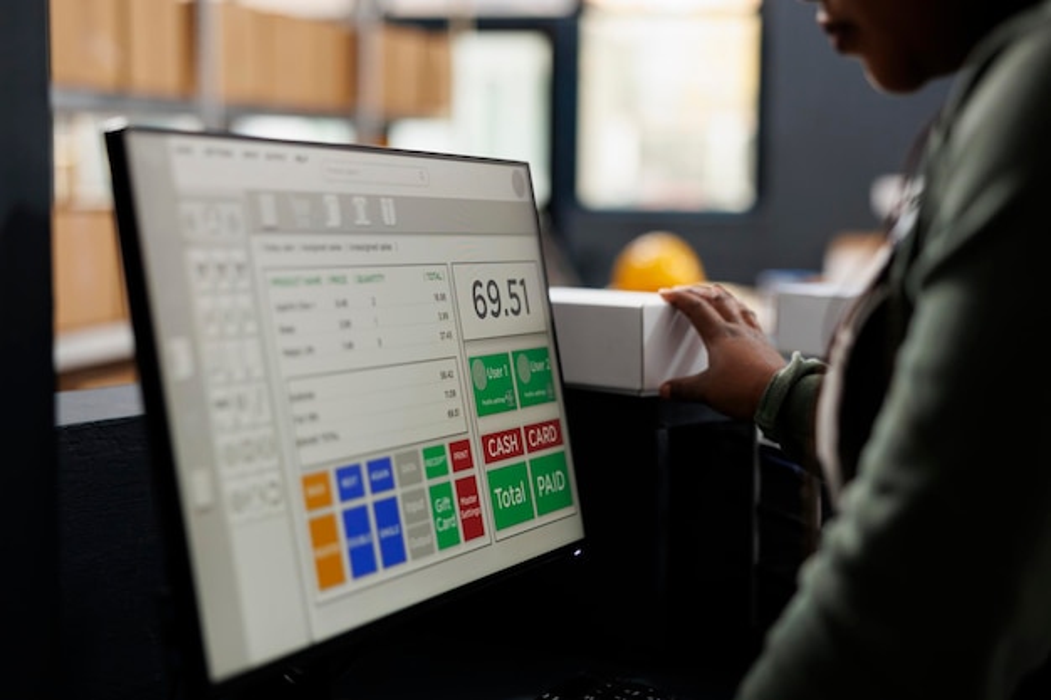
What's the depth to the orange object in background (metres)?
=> About 4.32 meters
